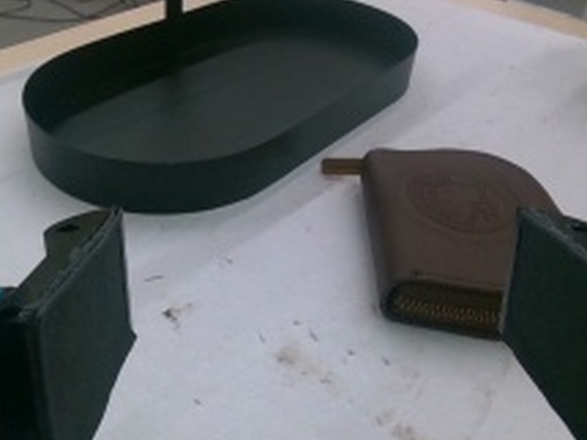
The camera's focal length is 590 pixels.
What is the Euclidean distance between point (359, 203) and point (487, 236) in mm? Format: JSON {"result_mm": 76}
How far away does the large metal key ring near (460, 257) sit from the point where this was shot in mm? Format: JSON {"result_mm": null}
Does this frame include the pouch? Format: JSON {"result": true}
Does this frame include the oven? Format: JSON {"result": false}
